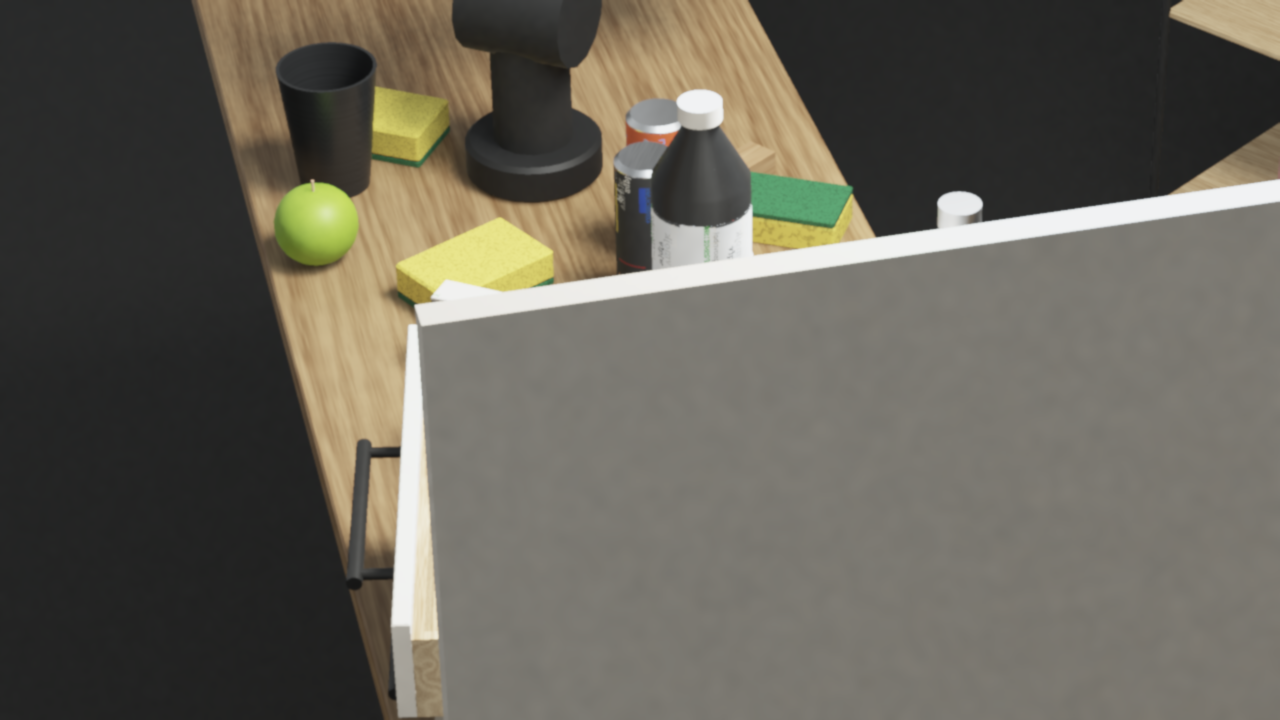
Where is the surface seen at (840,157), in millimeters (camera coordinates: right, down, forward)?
(255, -257, 4518)

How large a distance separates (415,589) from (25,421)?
73.23 inches

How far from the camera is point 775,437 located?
194.7cm

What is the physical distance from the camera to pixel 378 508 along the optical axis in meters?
2.669

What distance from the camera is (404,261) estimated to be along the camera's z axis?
289.2 centimetres

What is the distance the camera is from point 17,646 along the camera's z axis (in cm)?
373.5

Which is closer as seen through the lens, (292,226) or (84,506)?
(292,226)

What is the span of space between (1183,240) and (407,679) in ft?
2.038

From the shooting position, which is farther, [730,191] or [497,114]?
[497,114]

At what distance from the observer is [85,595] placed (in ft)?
12.483

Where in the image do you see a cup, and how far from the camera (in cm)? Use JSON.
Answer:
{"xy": [330, 113], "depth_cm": 297.4}

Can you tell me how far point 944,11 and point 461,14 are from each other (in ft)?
6.439

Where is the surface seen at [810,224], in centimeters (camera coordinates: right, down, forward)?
(14.1, -11.2, 293.5)

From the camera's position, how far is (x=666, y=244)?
2405mm

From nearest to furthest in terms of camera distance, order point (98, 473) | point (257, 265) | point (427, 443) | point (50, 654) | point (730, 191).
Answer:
point (427, 443), point (730, 191), point (50, 654), point (98, 473), point (257, 265)

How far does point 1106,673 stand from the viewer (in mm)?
2100

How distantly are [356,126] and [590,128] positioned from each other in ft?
0.676

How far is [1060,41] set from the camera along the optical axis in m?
4.753
